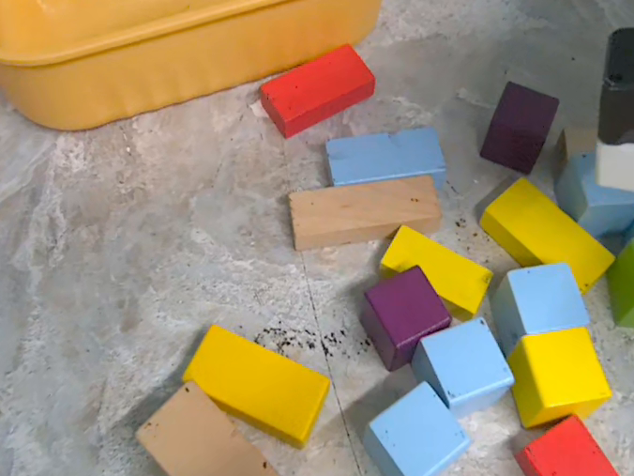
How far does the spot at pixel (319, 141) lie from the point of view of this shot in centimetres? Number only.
35.7
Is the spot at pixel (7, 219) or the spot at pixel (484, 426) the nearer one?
spot at pixel (484, 426)
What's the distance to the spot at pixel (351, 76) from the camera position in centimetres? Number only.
36.1
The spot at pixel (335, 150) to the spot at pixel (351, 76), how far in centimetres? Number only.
5.1
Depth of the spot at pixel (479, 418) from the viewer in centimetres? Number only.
28.1
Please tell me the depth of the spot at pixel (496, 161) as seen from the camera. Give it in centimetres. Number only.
34.8
